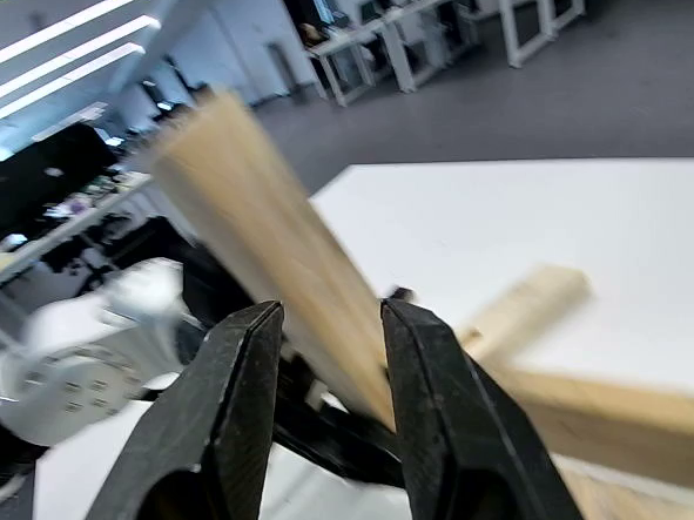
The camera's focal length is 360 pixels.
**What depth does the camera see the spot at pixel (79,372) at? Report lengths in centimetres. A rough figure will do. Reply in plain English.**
The distance from the camera to the spot at pixel (79,372) is 20 centimetres.

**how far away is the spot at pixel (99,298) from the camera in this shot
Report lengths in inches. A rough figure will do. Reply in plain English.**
The depth of the spot at pixel (99,298) is 9 inches.

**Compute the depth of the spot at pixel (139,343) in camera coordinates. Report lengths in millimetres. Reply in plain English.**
The spot at pixel (139,343) lies at roughly 207 millimetres from the camera.

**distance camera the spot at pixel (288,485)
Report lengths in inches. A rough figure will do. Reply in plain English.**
Along the camera's viewing axis, the spot at pixel (288,485) is 10 inches out.

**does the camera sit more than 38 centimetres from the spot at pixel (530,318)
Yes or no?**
no

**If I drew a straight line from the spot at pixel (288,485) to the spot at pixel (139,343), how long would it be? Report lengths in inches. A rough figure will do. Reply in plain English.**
A string stretched from the spot at pixel (288,485) to the spot at pixel (139,343) would measure 6 inches.

